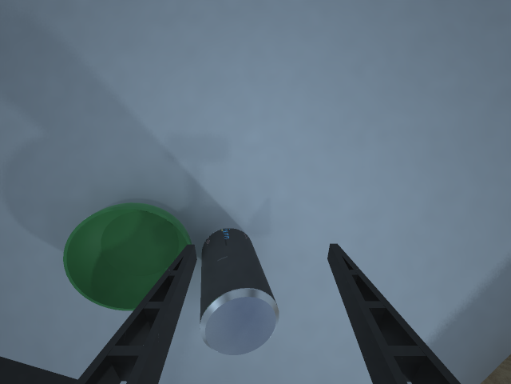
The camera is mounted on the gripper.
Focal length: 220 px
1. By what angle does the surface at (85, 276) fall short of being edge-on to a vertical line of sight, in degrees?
roughly 13°
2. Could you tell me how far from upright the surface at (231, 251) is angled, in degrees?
roughly 0°
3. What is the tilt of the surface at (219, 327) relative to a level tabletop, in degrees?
roughly 0°
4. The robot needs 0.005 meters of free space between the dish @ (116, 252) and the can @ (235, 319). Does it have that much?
yes
